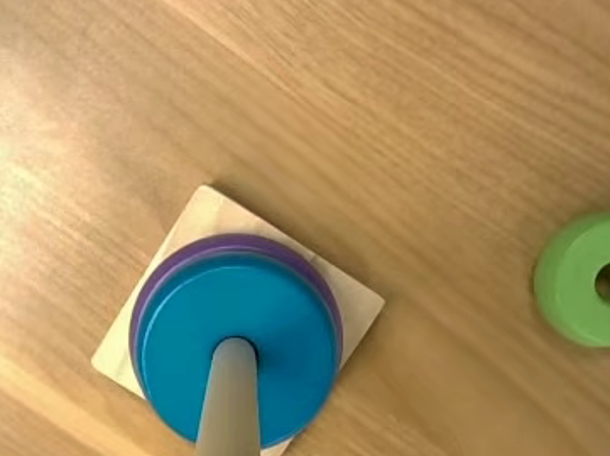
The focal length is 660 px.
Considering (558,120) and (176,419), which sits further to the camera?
(558,120)

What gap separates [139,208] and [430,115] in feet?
0.40

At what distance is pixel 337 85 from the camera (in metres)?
0.27

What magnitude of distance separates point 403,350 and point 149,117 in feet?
0.46

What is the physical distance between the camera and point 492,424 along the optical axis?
282 mm

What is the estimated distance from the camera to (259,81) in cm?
26.3

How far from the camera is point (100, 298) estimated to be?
0.26m

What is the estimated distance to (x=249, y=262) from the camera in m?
0.21

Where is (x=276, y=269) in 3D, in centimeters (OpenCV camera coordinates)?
(-1.0, 1.4, 21.3)

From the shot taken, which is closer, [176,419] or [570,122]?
[176,419]

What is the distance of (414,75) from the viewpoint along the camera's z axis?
0.884 ft

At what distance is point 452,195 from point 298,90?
0.244 feet

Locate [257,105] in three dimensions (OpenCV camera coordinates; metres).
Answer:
(-0.019, -0.048, 0.264)

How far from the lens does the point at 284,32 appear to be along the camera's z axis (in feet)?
0.86

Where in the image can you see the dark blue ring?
[181,343]

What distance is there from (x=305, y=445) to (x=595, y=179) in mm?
160

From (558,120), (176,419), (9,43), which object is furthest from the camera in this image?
(558,120)

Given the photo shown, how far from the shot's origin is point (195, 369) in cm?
21.0
